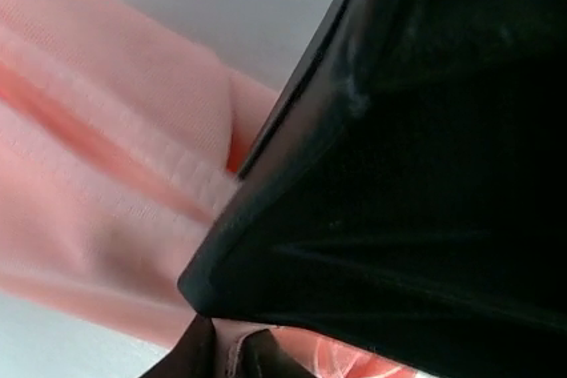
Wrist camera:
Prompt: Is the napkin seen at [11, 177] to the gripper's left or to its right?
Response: left

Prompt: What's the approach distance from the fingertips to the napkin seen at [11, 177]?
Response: about 0.02 meters

